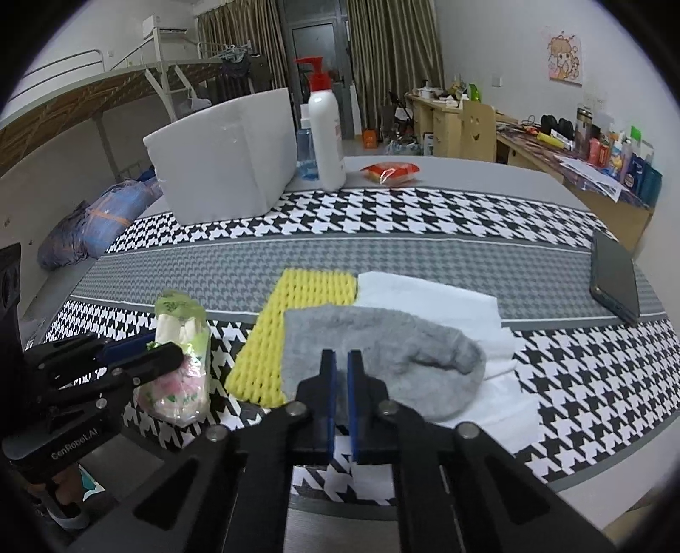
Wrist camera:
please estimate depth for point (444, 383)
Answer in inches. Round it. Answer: About 5 inches from the camera.
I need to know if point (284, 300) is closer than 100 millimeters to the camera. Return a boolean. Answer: false
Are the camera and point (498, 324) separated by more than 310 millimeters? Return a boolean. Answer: false
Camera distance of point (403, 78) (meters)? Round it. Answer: I'd estimate 2.53 meters.
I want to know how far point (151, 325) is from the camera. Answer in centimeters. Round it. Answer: It's 21 centimeters away.
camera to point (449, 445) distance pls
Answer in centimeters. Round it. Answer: Looks like 6 centimeters.
